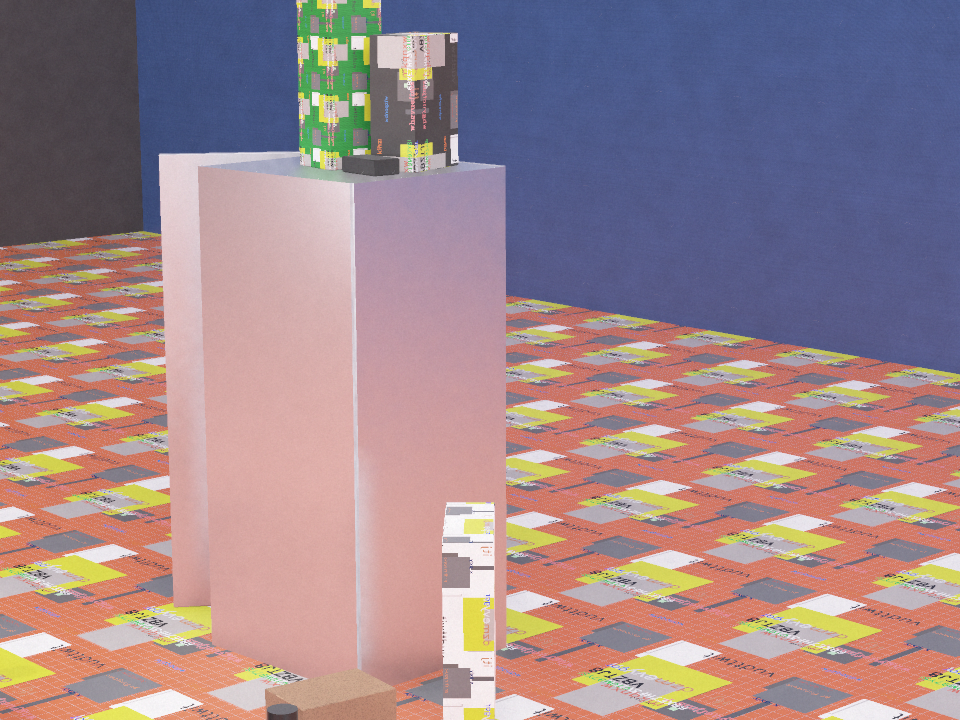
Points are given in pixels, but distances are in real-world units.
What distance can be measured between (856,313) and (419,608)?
2123 mm

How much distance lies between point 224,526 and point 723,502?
98.0cm

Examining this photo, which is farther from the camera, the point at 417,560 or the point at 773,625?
the point at 773,625

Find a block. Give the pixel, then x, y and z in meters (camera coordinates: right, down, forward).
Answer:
[371,165], at (-0.122, -0.219, 2.420)

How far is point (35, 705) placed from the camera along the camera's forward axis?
8.007ft

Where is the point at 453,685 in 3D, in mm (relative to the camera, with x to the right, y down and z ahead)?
(-28, 346, 2285)

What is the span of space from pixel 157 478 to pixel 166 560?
1.545ft

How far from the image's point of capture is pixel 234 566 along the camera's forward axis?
102.12 inches

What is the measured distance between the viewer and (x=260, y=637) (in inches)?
101.48

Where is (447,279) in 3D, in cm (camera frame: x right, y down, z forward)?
(-3.7, -9.3, 247.4)

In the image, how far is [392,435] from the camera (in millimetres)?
2444

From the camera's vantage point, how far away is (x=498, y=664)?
2571 mm

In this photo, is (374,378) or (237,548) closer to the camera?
(374,378)

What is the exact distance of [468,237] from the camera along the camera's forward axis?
8.168 feet

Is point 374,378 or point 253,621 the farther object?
point 253,621

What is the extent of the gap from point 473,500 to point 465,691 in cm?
32.7

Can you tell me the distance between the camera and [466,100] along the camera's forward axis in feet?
17.153

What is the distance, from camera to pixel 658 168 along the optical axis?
15.691ft
